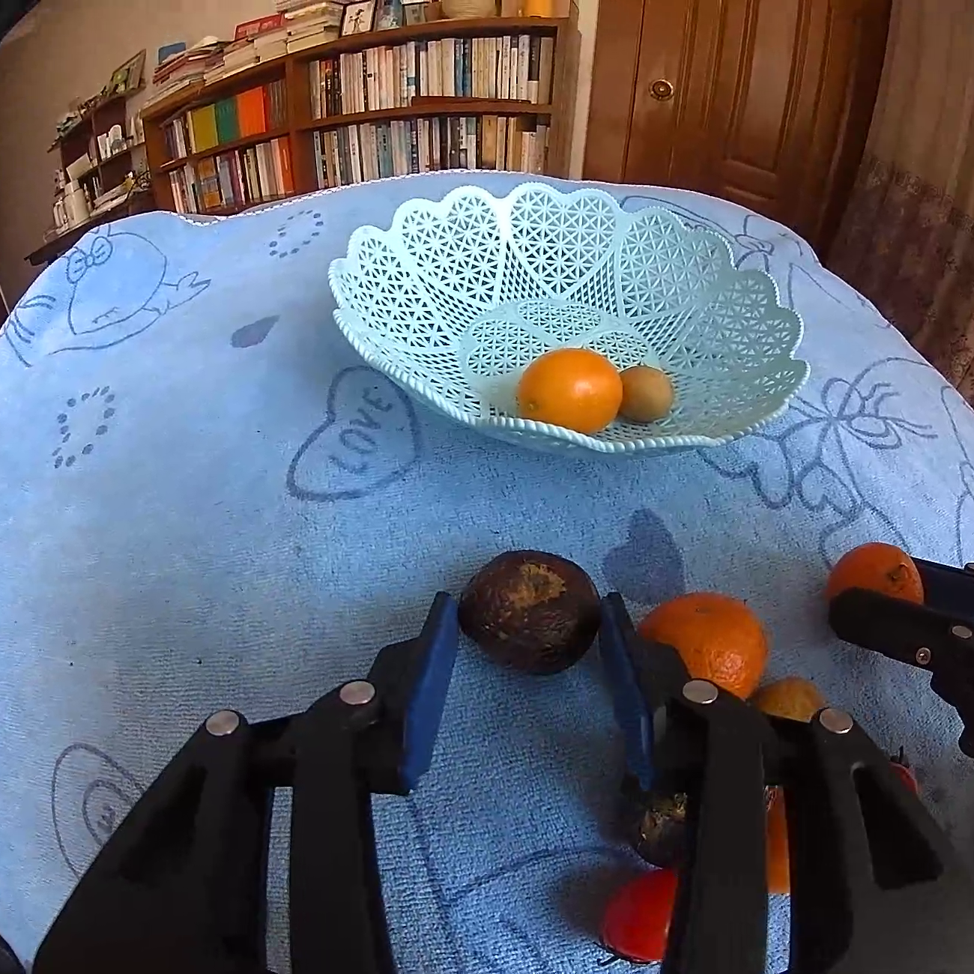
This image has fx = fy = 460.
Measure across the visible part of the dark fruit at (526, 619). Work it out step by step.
True size ≈ 3.4 cm
Edges: (511, 667), (549, 554)
Apparent size = √((549 − 511)² + (667 − 554)²) = 119 px
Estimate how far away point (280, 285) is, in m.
0.27
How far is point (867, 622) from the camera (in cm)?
11.2
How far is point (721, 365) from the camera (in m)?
0.21
